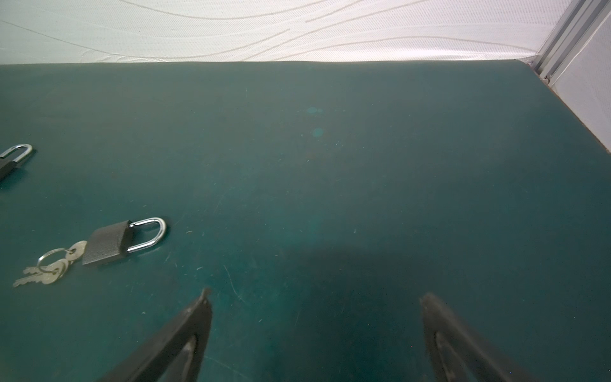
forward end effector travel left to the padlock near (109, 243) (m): 0.08
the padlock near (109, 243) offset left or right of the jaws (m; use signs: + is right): -0.17
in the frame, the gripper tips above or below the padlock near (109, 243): below
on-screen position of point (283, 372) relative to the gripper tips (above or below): below
